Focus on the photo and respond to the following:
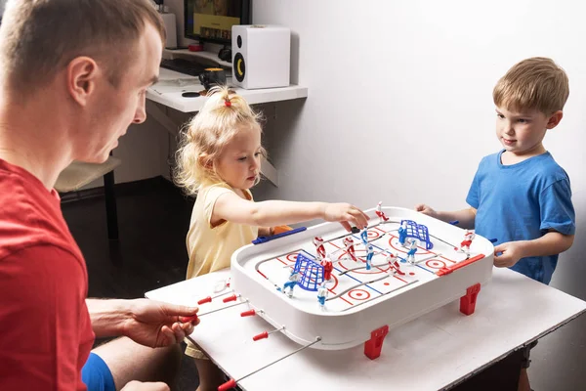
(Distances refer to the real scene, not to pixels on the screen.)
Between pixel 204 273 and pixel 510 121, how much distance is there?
0.87 m

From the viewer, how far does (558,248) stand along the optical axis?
4.63ft

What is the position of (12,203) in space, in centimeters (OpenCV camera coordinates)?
(-32, 1, 64)

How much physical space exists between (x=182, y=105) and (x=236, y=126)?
0.87 meters

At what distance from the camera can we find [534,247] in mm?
1358

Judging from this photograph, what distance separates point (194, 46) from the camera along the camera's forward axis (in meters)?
3.19

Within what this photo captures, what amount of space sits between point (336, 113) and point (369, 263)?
1420mm

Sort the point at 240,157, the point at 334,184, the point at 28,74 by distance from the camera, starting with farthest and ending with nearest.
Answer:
the point at 334,184 > the point at 240,157 > the point at 28,74

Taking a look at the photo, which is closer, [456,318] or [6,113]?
[6,113]

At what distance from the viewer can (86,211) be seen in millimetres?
3336

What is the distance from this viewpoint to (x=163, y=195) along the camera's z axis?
3.63 metres

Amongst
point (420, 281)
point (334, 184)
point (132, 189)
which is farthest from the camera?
point (132, 189)

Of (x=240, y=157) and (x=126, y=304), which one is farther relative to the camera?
(x=240, y=157)

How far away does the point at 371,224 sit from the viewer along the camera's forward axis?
1370 millimetres

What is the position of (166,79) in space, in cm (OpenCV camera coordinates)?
(-59, -54, 267)

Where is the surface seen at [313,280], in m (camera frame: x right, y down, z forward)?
(0.04, 0.16, 1.07)

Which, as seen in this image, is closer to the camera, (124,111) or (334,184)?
(124,111)

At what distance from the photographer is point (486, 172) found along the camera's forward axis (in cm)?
161

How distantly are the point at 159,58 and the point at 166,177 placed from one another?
305cm

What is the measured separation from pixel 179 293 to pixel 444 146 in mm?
1159

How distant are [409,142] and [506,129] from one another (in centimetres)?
66

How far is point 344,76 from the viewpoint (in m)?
2.38

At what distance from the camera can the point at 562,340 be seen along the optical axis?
1.71m
